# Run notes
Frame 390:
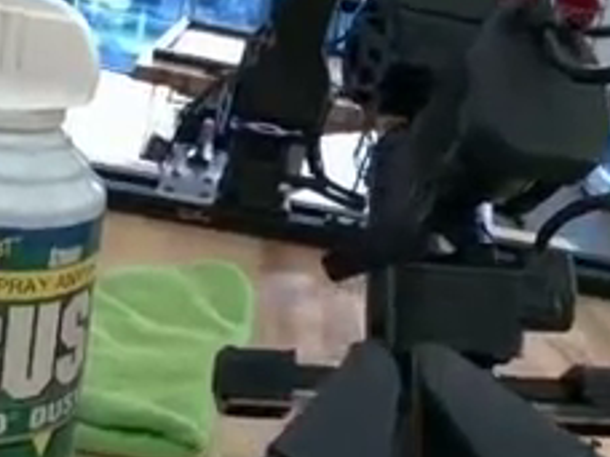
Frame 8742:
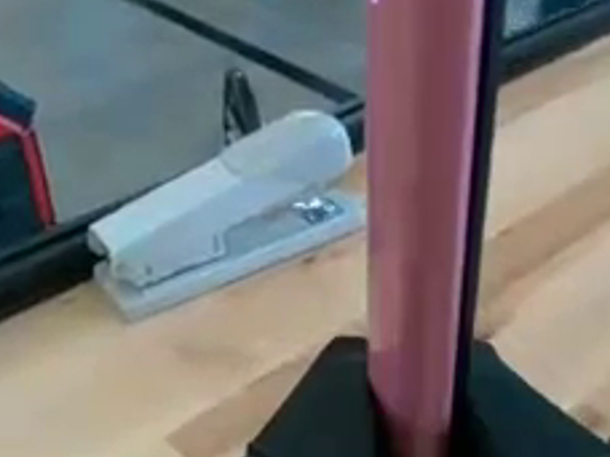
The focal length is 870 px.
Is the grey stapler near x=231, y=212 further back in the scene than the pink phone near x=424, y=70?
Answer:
yes
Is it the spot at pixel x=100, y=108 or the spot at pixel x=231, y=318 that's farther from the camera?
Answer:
spot at pixel x=100, y=108
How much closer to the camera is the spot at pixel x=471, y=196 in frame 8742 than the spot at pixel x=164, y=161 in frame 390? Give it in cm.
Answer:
70.2
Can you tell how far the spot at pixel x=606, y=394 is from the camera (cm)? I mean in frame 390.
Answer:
35.6
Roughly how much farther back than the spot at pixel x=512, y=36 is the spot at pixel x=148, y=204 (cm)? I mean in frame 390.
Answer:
36.4
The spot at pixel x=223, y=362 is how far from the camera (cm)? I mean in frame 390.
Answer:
37.1
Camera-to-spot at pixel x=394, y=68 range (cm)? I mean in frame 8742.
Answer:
7.0
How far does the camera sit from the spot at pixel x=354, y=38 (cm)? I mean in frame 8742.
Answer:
272.3
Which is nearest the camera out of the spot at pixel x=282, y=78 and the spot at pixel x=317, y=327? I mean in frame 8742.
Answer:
spot at pixel x=317, y=327
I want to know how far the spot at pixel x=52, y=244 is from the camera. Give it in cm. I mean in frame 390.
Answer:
21.5
